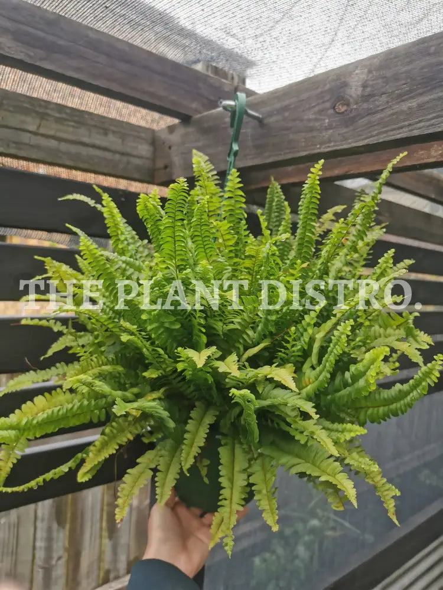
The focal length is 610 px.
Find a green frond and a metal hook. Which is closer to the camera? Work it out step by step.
Green frond: pixel (230, 491), depth ≈ 78.5 cm
Metal hook: pixel (233, 107), depth ≈ 110.5 cm
Depths: 78.5 < 110.5
Answer: green frond
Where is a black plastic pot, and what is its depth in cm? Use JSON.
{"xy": [197, 484], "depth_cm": 88.5}
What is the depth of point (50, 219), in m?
1.14
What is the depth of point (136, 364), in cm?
87.9
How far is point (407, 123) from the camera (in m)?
0.98
